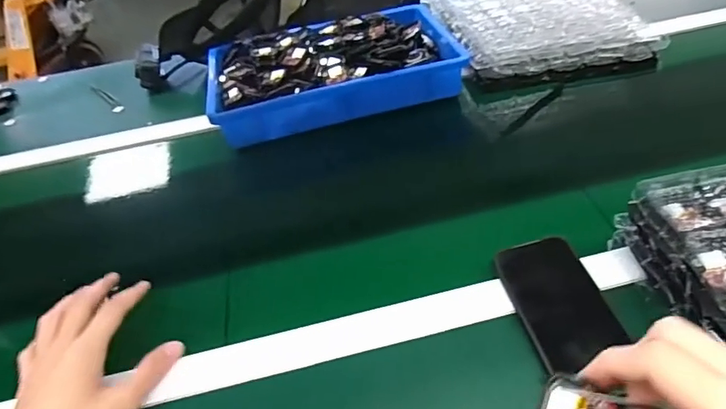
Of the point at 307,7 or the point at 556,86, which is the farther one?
the point at 307,7

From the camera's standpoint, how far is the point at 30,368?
0.430m

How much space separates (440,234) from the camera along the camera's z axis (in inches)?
23.87

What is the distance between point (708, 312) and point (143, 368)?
0.459 metres

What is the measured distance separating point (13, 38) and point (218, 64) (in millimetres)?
2126

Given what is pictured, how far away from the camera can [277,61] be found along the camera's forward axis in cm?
73.6

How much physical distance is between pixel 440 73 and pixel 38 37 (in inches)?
96.33

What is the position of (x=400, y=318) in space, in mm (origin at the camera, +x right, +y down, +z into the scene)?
(34, 101, 439)

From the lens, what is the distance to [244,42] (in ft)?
2.698

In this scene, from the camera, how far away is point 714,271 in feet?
1.177

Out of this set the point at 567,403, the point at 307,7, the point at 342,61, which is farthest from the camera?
the point at 307,7

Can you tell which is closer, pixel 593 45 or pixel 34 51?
pixel 593 45

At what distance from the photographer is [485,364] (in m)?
0.429

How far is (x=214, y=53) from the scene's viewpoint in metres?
0.815

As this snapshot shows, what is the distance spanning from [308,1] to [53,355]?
694 mm

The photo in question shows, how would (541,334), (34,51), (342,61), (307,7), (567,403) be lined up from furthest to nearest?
(34,51) > (307,7) > (342,61) > (541,334) > (567,403)

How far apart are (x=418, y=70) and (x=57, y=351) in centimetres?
53.8

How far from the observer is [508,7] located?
772 millimetres

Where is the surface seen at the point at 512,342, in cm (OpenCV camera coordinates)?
(13.4, 12.3, 43.0)

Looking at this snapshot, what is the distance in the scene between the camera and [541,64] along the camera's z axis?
28.96 inches

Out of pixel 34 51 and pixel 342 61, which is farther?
pixel 34 51

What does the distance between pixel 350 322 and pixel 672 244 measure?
10.93 inches

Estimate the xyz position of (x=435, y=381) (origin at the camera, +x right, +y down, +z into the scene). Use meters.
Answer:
(0.065, 0.157, 0.432)
